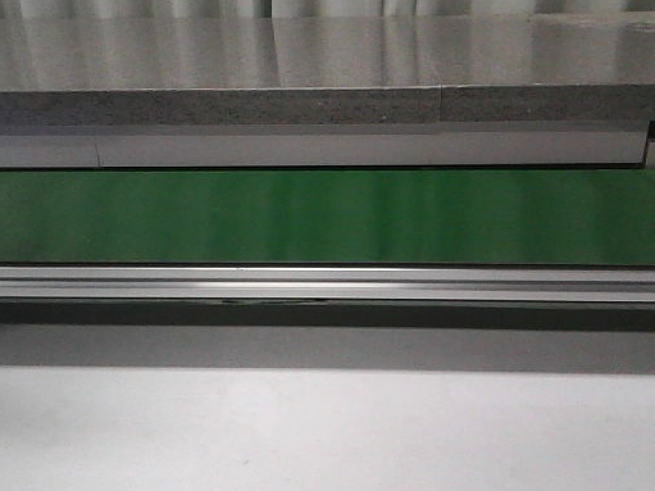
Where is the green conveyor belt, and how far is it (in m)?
(492, 217), 0.406 m
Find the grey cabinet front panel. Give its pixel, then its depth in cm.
(298, 144), 69.2 cm
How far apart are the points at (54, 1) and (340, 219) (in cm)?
113.6
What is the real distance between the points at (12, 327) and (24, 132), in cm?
34.8
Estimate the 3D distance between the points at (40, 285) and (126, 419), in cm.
9.9
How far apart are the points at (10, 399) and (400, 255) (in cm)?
23.5
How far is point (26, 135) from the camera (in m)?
0.698
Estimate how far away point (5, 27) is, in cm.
133.7
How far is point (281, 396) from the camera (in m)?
0.357
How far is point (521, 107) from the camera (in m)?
0.644
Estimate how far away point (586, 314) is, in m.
0.424
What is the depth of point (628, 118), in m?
0.659
